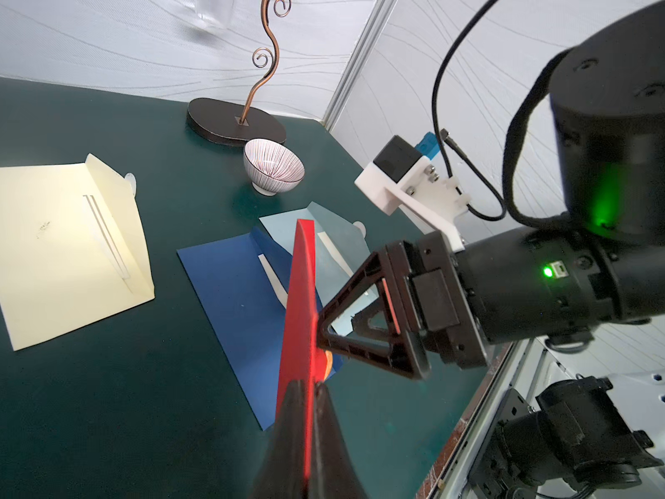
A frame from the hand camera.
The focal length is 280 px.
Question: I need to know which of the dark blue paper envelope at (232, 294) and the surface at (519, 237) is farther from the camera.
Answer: the dark blue paper envelope at (232, 294)

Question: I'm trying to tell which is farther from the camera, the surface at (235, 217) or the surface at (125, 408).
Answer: the surface at (235, 217)

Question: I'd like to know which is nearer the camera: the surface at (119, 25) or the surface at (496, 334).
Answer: the surface at (496, 334)

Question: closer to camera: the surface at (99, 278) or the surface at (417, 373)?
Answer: the surface at (417, 373)

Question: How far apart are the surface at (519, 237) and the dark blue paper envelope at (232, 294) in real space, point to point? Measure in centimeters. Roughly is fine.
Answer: 29 cm

